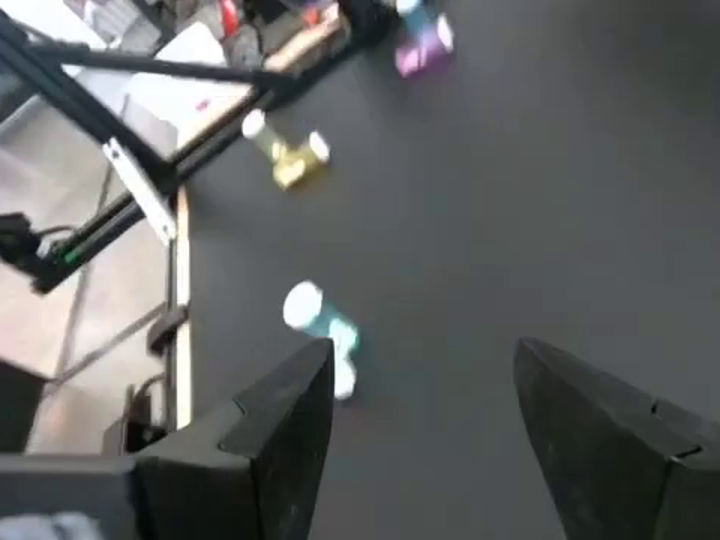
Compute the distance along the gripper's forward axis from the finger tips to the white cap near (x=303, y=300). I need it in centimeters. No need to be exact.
~21 centimeters
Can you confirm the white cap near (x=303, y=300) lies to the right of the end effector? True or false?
False
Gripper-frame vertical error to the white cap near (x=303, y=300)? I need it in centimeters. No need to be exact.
Down 8 centimeters
